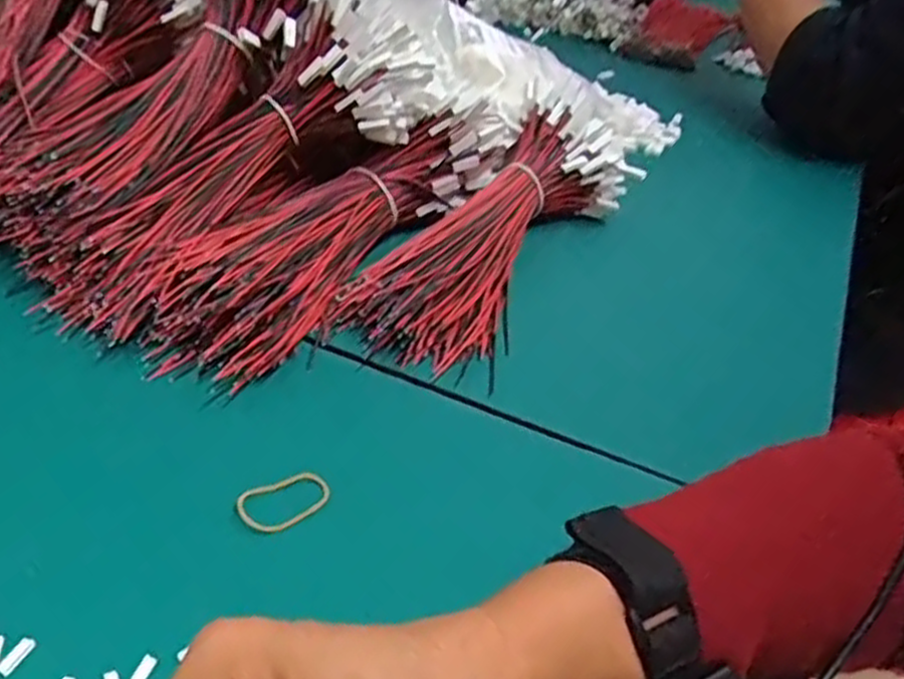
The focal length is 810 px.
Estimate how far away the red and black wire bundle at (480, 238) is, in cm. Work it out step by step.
Opposite edges: (327, 330), (568, 112)
Physical span ≈ 20.9 cm
Span in the image = √((568 − 327)² + (330 − 112)²) = 325 px
Distance = focal length × physical span / span in the image = 810 × 20.9 / 325 = 52.1 cm
